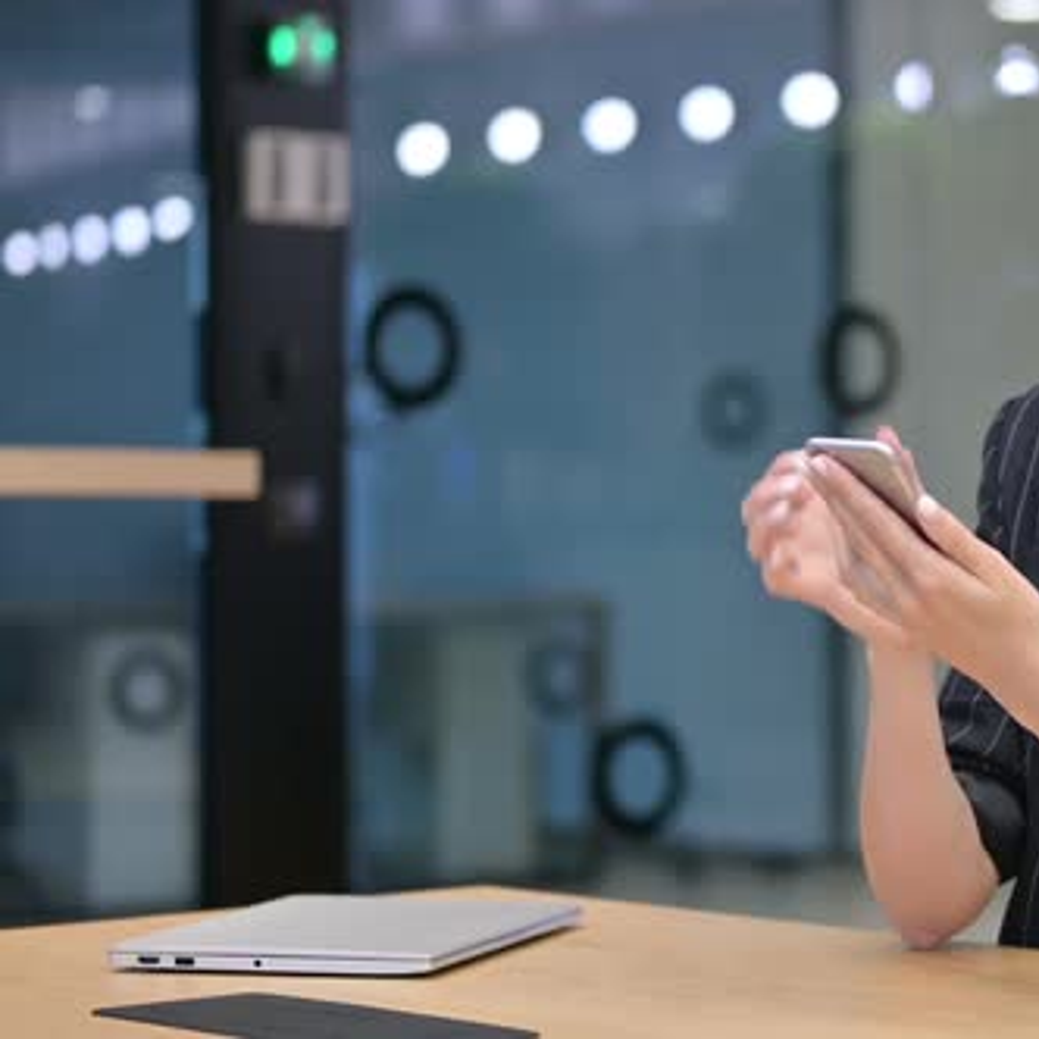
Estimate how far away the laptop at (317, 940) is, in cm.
243.9
